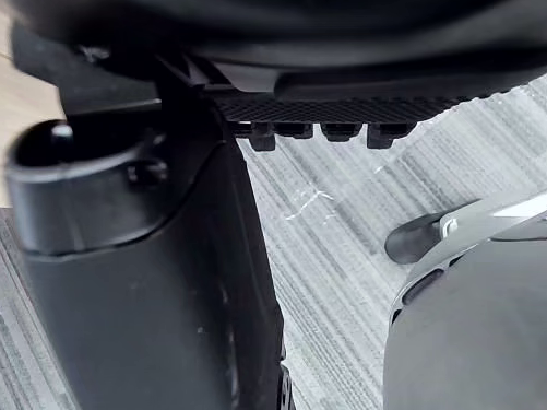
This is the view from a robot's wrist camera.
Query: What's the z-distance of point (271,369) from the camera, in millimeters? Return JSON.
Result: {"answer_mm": 74}
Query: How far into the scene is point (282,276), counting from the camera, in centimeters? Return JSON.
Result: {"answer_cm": 59.0}
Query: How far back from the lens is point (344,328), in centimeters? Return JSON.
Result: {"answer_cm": 55.2}
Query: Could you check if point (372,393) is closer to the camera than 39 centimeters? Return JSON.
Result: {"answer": false}
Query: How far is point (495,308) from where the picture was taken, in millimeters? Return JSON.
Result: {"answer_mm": 169}
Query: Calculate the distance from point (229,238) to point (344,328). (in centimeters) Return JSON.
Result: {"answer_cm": 54.6}
